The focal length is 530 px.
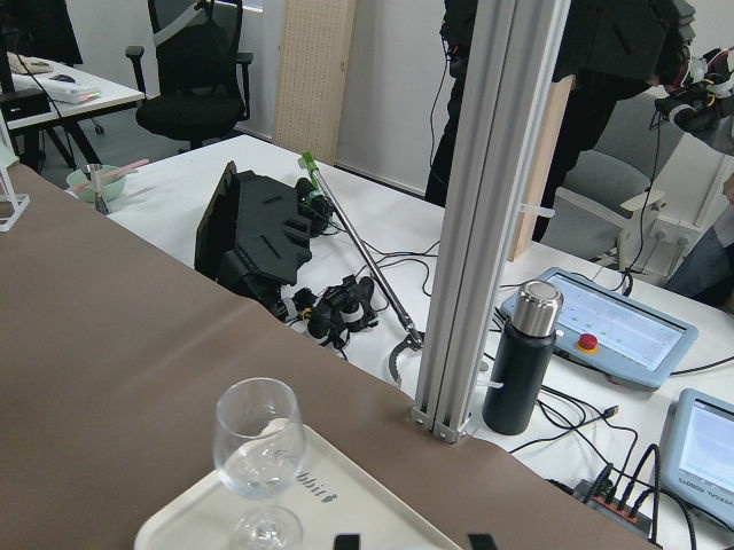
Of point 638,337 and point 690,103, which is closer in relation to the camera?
point 638,337

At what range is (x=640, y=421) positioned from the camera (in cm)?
83.2

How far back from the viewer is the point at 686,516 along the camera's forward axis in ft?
2.232

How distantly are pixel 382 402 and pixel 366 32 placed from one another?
244.2 cm

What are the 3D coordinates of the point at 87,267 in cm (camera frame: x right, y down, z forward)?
(-48.3, -1.0, 91.3)

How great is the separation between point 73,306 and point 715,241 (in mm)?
1375

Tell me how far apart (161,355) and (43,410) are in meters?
0.154

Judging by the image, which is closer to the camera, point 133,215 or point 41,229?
point 41,229

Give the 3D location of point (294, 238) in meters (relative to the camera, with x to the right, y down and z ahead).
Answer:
(-0.142, -0.066, 1.015)

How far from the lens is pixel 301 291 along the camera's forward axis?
0.989 m

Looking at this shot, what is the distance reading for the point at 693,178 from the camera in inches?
84.06

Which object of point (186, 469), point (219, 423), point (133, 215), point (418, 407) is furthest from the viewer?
point (133, 215)

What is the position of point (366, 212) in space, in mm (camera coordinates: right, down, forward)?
(-5, -157, 1367)

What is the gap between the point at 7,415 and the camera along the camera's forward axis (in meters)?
0.646

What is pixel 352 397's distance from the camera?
701mm

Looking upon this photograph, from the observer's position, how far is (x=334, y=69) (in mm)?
2658

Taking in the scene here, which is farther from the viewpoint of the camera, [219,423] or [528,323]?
[528,323]

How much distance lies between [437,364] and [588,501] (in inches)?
11.40

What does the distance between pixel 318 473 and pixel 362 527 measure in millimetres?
81

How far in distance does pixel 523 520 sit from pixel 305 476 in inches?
9.53

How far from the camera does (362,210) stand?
54.00 inches

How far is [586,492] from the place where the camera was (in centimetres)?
71.1

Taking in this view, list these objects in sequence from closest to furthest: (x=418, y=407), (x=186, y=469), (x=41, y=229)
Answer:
(x=186, y=469)
(x=418, y=407)
(x=41, y=229)
